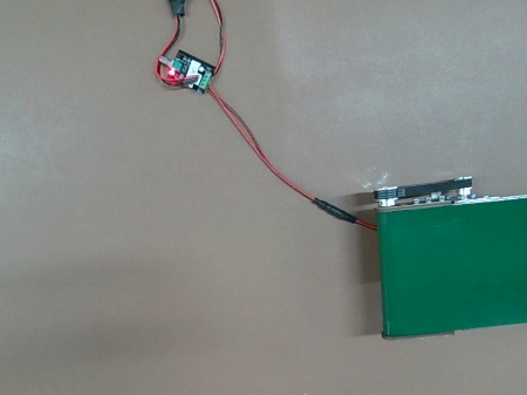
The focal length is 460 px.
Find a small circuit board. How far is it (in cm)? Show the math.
Position in the image: (185, 65)
Opposite edges: (171, 62), (209, 81)
Size in pixels = sqrt((209 - 171)^2 + (81 - 62)^2) = 42 px
Real size ≈ 5.2 cm
Depth = focal length * real size / size in pixels = 460 * 5.2 / 42 = 57.0 cm
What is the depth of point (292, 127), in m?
0.560
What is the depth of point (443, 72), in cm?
54.4
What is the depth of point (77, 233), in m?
0.591
